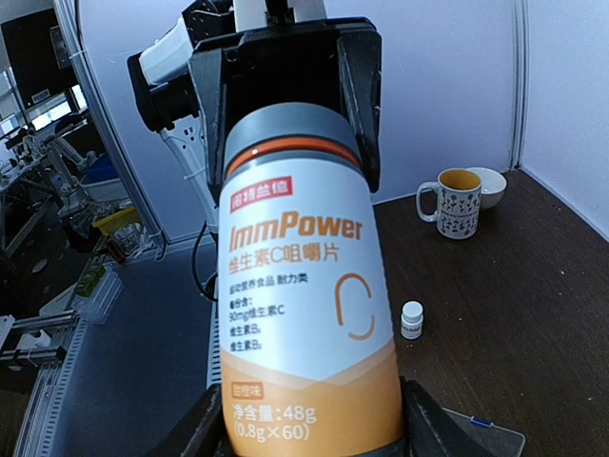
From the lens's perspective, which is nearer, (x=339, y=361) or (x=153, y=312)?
(x=339, y=361)

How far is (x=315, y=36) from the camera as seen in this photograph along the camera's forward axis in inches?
5.50

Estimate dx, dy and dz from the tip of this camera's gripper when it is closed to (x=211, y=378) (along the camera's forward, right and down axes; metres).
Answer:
(0.372, -0.158, 0.190)

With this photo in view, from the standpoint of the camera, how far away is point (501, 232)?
591mm

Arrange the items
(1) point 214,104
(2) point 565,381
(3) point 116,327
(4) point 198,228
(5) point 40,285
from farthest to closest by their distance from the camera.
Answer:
(5) point 40,285 → (4) point 198,228 → (3) point 116,327 → (2) point 565,381 → (1) point 214,104

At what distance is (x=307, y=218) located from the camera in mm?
81

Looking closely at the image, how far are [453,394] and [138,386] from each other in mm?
507

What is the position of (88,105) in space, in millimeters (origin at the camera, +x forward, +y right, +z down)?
(558, -483, -264)

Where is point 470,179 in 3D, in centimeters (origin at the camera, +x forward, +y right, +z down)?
(57.3, 31.5, -9.1)

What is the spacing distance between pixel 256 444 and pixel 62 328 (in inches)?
32.49

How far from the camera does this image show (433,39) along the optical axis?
60.4 cm

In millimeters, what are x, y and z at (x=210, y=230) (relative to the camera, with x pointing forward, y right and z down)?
(535, -168, 8)

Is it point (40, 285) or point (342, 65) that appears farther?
point (40, 285)

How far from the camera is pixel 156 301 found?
631mm

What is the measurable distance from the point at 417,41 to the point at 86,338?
98.6cm

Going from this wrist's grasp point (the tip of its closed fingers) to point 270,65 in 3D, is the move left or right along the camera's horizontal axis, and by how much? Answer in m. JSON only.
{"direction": "left", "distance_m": 0.021}

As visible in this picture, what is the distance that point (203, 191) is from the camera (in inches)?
19.40

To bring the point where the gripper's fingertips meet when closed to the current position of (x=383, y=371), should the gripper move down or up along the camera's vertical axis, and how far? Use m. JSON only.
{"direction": "up", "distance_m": 0.018}

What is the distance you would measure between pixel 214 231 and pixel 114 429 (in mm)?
392

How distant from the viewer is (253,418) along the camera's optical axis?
0.215 ft

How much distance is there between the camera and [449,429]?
61 millimetres

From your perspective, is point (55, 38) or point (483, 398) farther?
point (55, 38)

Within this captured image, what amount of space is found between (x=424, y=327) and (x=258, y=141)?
1.520 feet

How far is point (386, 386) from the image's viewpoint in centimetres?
7.3

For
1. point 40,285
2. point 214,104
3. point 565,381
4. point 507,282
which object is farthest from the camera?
point 40,285

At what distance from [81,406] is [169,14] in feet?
2.532

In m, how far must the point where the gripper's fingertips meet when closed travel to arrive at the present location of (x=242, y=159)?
0.077
